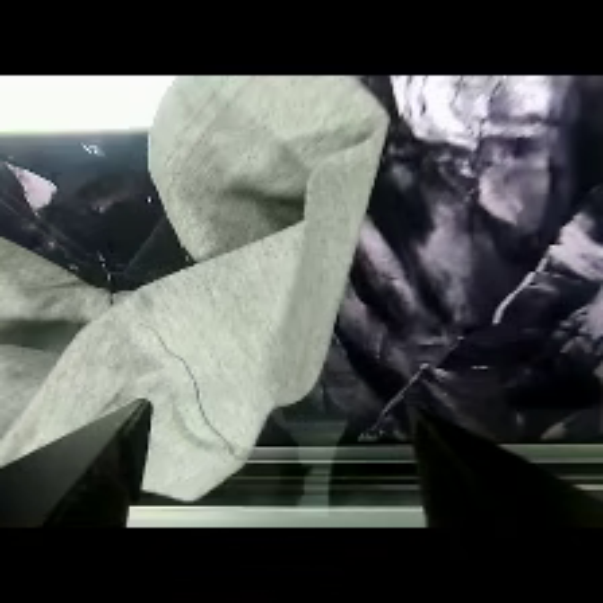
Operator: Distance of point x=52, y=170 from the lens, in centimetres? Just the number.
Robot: 29.7
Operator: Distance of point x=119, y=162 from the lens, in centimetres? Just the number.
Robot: 29.1
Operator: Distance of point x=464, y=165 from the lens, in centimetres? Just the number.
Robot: 27.0
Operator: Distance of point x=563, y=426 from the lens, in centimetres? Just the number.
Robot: 32.5
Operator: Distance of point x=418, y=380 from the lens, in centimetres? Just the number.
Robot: 32.4
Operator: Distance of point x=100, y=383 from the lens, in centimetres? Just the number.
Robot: 25.4
